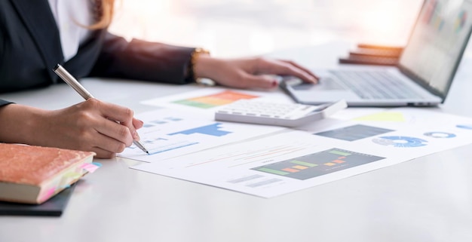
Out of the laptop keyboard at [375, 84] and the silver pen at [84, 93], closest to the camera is the silver pen.
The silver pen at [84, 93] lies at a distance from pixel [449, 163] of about 41 cm.
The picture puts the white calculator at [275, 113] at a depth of 136 cm.
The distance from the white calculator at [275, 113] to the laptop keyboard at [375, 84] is 28 cm.
